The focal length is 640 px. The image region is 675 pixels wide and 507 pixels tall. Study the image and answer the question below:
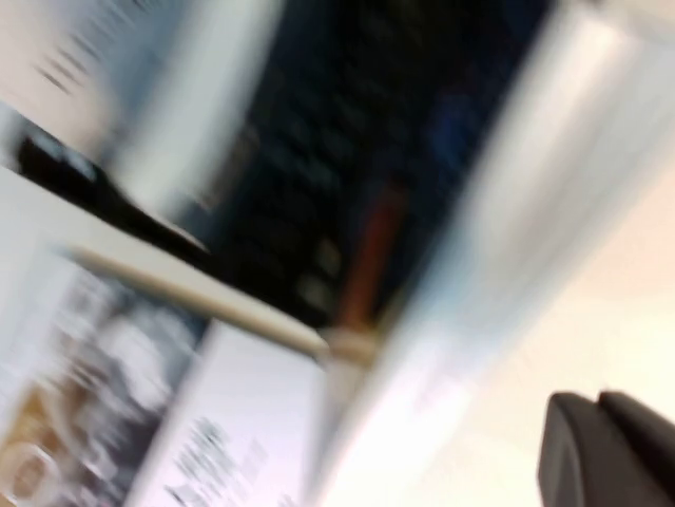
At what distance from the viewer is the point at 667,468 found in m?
0.090

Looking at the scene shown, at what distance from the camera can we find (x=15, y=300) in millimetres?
419

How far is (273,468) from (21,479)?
15.8 cm

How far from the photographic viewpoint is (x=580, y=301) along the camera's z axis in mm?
372

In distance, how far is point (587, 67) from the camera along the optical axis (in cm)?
40.0

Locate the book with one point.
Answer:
[371, 254]

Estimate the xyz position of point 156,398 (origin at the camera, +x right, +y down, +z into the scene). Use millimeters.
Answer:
(-107, 79, 385)

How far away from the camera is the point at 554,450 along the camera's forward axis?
0.362 ft

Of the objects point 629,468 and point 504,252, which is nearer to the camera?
point 629,468

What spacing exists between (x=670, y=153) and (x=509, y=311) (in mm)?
134

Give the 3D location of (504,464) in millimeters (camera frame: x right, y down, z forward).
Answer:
(95, 110, 360)

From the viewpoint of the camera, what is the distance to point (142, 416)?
38.4 cm

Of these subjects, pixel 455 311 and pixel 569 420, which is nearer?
pixel 569 420

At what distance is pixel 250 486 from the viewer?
365 millimetres

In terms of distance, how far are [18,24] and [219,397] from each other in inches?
8.82

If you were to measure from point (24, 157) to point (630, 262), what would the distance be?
0.349 m

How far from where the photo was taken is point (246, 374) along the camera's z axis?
38.0 cm
